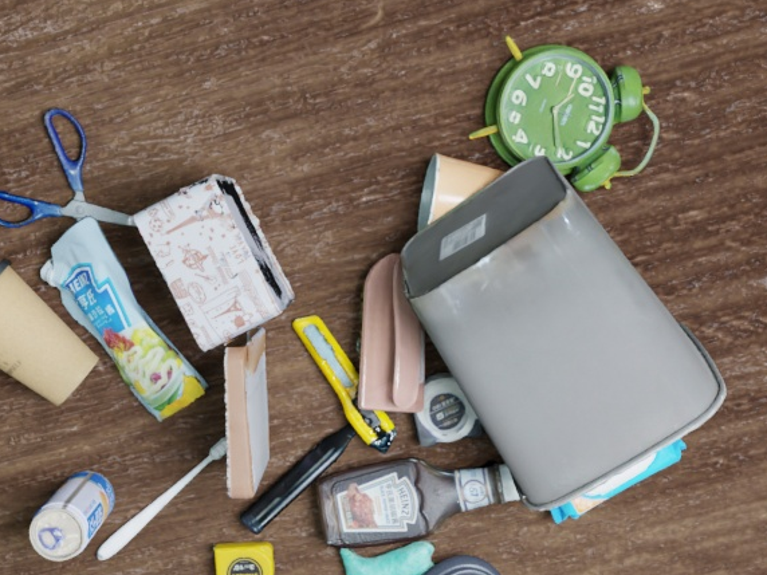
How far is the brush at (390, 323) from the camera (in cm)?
112.5
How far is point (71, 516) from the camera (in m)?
1.121
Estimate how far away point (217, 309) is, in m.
1.035
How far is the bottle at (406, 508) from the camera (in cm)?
117.2
